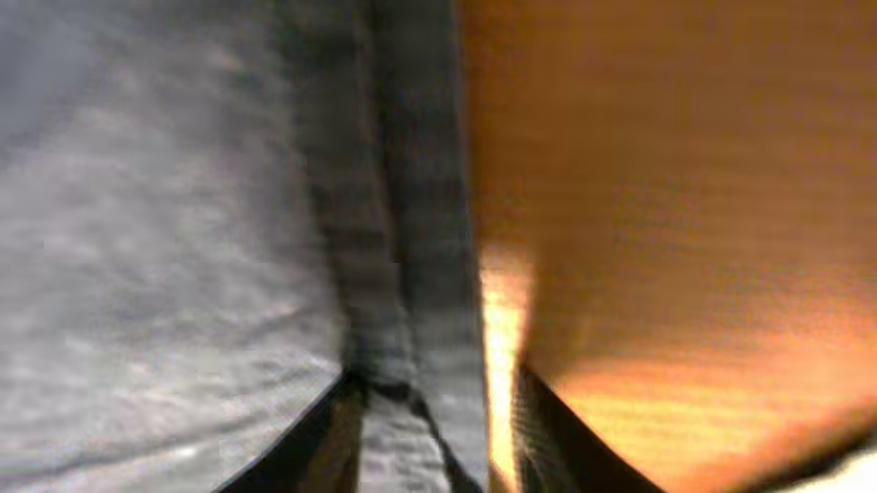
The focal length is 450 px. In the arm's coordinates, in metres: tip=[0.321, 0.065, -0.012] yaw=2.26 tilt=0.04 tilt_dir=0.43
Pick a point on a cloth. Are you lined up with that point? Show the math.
Cloth: at (399, 315)
Where the gripper would land: (433, 402)
Gap right in the picture ≈ -0.007 m
Gap up in the picture ≈ 0.023 m
Picture right, in the arm's axes = (cos(yaw), sin(yaw)) = (cos(2.26), sin(2.26)) = (-0.636, 0.772)
Picture up, in the arm's axes = (-sin(yaw), cos(yaw)) = (-0.772, -0.636)
Move = gap right * picture right + gap up * picture up = -0.007 * (-0.636, 0.772) + 0.023 * (-0.772, -0.636) = (-0.013, -0.020) m
New position = tip + move = (0.321, 0.065) + (-0.013, -0.020) = (0.308, 0.045) m
Distance to move = sqrt((-0.013)^2 + (-0.020)^2) = 0.024 m
Lined up (within 0.02 m)? 0.024 >= 0.02, so no
